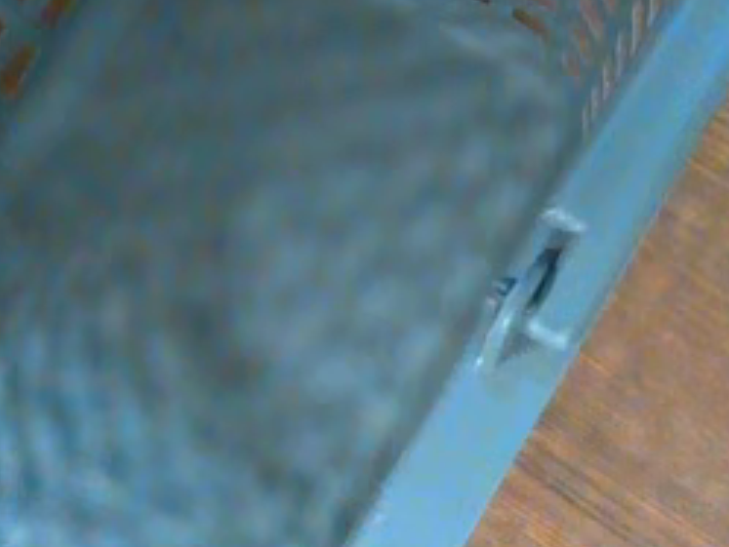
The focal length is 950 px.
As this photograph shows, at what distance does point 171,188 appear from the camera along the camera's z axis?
43.9 cm

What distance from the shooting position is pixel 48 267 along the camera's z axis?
443 millimetres

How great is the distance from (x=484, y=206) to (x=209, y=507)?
0.576 ft

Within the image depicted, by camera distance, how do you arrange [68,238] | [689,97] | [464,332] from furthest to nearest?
[68,238] → [464,332] → [689,97]

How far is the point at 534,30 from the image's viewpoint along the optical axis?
413 millimetres

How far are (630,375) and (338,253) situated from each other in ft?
0.472

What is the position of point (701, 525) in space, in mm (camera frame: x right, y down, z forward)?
(151, 113, 406)

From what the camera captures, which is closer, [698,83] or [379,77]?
[698,83]

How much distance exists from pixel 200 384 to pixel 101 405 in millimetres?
45

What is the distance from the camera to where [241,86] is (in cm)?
44.0

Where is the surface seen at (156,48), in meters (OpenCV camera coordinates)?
(-0.092, -0.101, 0.450)

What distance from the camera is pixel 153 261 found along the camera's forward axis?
435 millimetres

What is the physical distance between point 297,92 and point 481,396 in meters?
0.300

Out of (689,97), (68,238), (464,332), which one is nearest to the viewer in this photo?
(689,97)

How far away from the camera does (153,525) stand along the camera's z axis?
0.418 m

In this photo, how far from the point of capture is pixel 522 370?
156mm

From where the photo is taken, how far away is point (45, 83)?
1.483 feet

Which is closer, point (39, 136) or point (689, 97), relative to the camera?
point (689, 97)

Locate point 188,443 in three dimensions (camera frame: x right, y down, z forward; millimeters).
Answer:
(-74, 74, 421)

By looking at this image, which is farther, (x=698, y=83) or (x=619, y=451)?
(x=619, y=451)

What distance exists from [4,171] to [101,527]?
0.164m

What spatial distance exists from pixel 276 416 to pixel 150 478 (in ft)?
0.199

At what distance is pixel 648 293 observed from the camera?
0.429 meters
